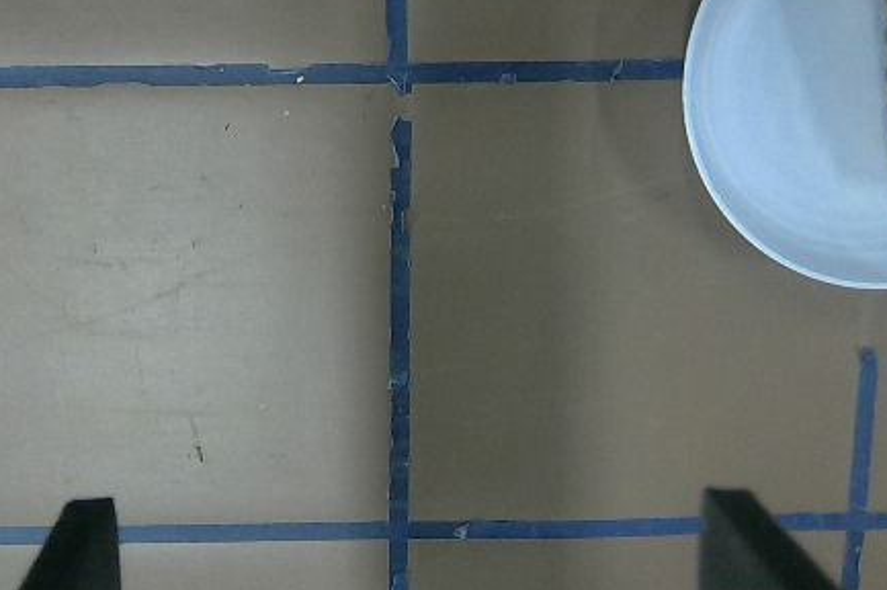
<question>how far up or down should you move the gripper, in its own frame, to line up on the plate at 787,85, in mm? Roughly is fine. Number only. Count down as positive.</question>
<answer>-67</answer>
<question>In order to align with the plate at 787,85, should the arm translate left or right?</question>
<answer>right</answer>
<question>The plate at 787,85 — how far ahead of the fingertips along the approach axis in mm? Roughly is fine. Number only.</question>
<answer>312</answer>
